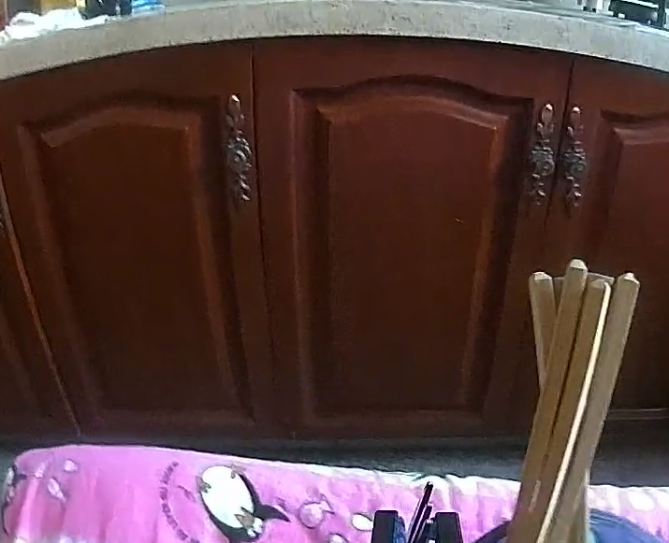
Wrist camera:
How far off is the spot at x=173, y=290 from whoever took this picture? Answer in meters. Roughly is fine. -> ~0.87 m.
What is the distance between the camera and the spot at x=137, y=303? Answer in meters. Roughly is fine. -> ~0.88 m.
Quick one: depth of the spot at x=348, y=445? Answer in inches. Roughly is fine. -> ~40 in.
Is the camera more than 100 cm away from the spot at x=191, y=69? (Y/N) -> N.
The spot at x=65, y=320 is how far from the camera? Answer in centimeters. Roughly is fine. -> ~89 cm.
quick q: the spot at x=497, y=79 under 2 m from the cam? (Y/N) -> Y.
